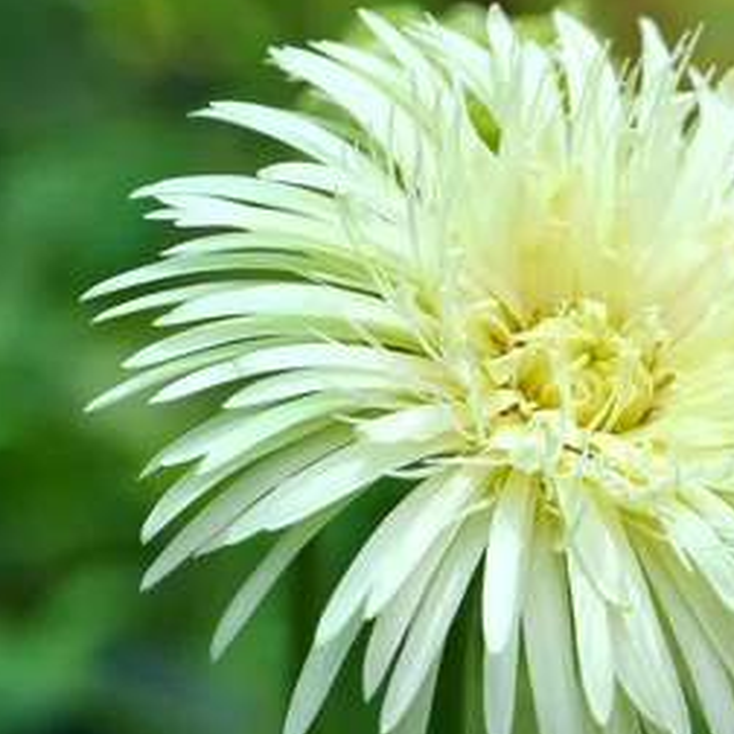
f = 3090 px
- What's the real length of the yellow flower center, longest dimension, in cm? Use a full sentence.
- In real life, the yellow flower center is about 1.9 centimeters long.
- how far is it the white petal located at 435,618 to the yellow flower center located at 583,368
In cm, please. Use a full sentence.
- Taking depth into account, the white petal located at 435,618 and the yellow flower center located at 583,368 are 4.8 centimeters apart.
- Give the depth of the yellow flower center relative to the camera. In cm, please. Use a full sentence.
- Along the camera's viewing axis, the yellow flower center is 33.4 centimeters out.
